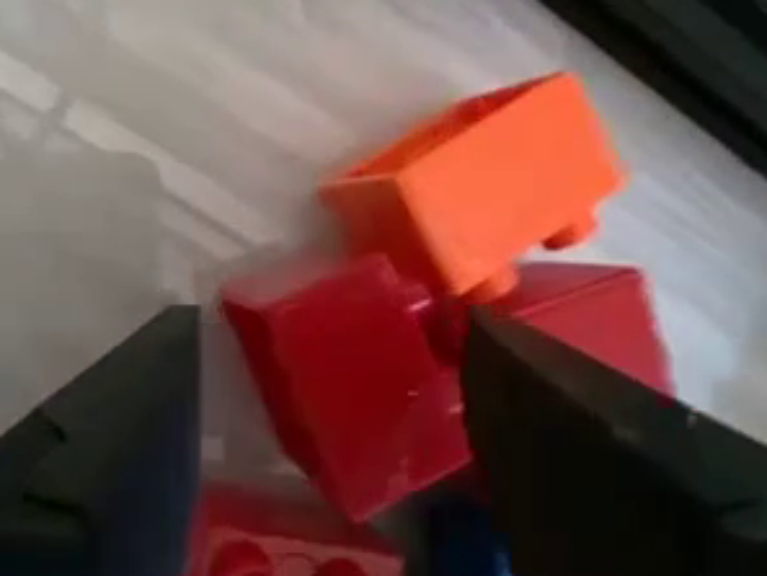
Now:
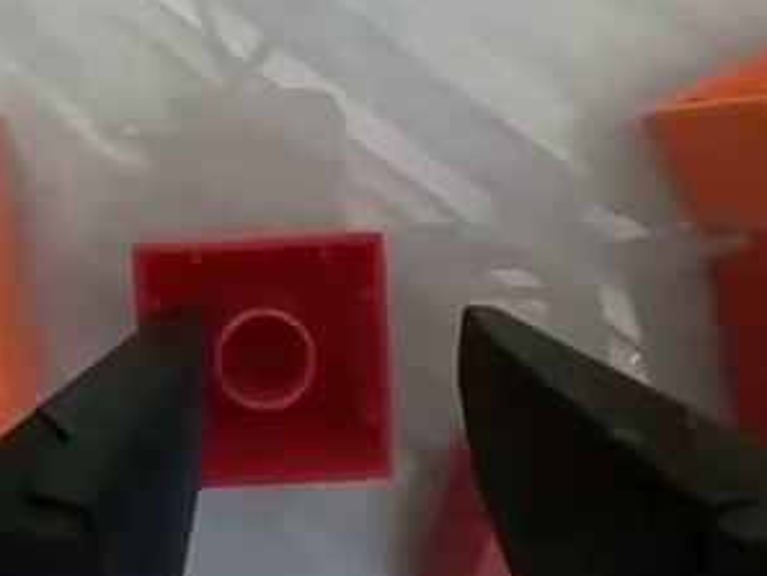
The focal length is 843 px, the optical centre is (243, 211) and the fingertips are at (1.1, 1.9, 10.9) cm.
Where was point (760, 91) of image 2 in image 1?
[395, 167]
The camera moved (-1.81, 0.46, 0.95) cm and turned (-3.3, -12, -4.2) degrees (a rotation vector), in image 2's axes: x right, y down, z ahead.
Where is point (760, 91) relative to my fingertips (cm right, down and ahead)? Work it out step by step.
Match in image 1: (395, 167)
Lens distortion: small
Without the rotation = (395, 167) rotated by (3.3, 12, 4.2) degrees = (593, 132)
Disparity in x = 593 − 760 = -167 px
Pixels from centre = 593 − 243 = 350 px
Depth = (focal length × move right − pixels from centre × move ahead) / disparity = (843 × (-1.81) − 350 × 0.95) / (-167) = (-1525.83 − 332.5) / (-167) = -1858.33 / (-167) = 11.1 cm
Right of the camera = (x − centre x) × depth / focal length = (760 − 243) × 11.1 / 843 = 6.8 cm
Down from the camera = (y − centre y) × depth / focal length = (91 − 211) × 11.1 / 843 = -1.6 cm
Offset = (right, down, depth) − fingertips = (6.8, -1.6, 11.1) − (1.1, 1.9, 10.9) = (5.7, -3.5, 0.2) cm
Would the fingertips close on that exact spot? no
